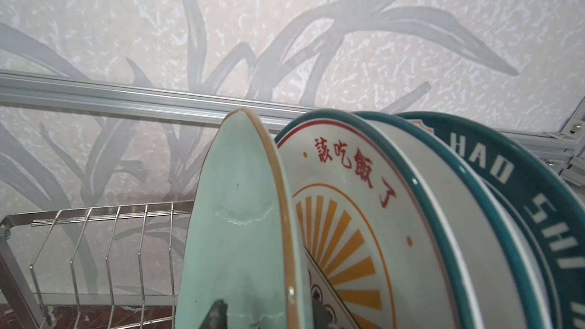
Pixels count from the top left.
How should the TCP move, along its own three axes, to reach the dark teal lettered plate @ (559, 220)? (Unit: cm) Right: 12.1 centimeters, up: 2.3 centimeters, forward: 2.0 centimeters.
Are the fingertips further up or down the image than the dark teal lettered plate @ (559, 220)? Down.
